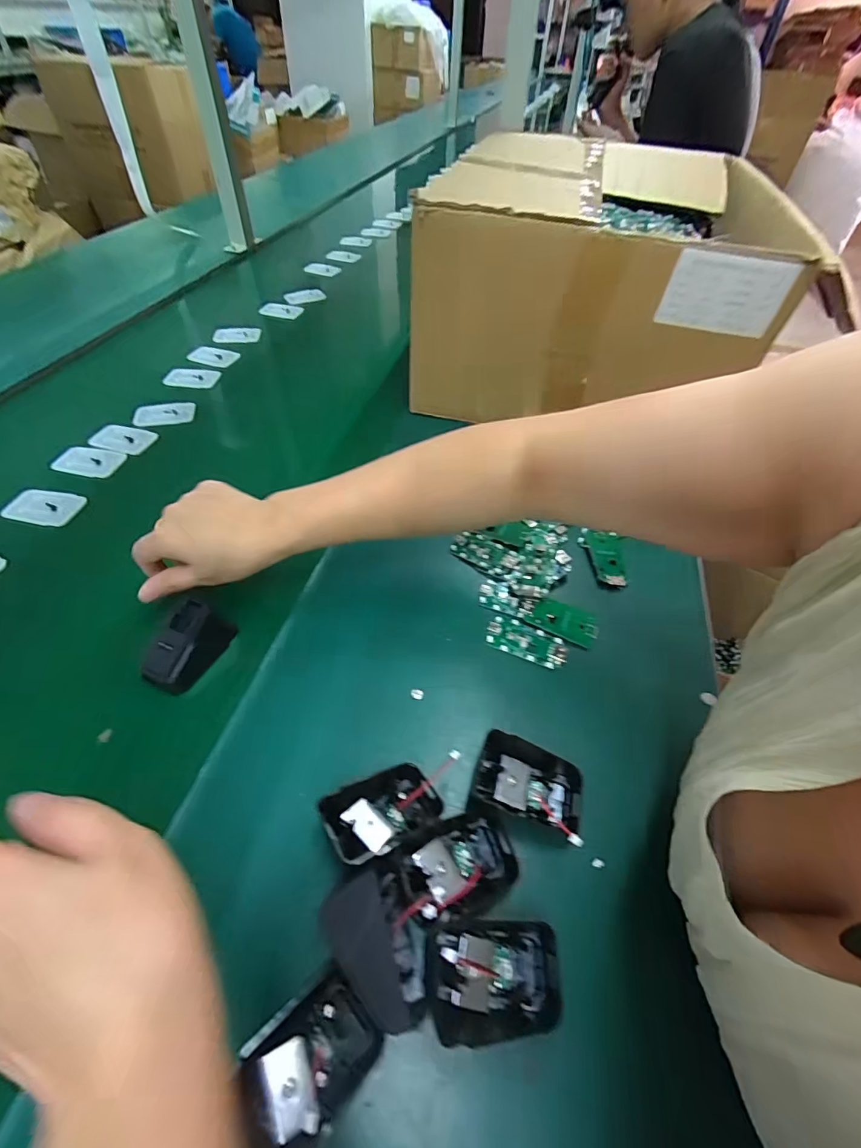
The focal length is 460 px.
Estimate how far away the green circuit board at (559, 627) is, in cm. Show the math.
Edge pixels: (528, 604), (596, 636)
True span: about 6.4 cm
Apparent span = sqrt((596 - 528)^2 + (636 - 604)^2) = 75 px
Depth = focal length * true span / apparent span = 460 * 6.4 / 75 = 39.3 cm
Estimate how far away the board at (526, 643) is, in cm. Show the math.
Edge pixels: (487, 627), (566, 659)
True span: about 7.0 cm
Apparent span = sqrt((566 - 487)^2 + (659 - 627)^2) = 85 px
Depth = focal length * true span / apparent span = 460 * 7.0 / 85 = 37.9 cm
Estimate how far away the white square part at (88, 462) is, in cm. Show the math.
Edge pixels: (56, 458), (119, 468)
True span: about 7.1 cm
Apparent span = sqrt((119 - 56)^2 + (468 - 458)^2) = 64 px
Depth = focal length * true span / apparent span = 460 * 7.1 / 64 = 51.0 cm
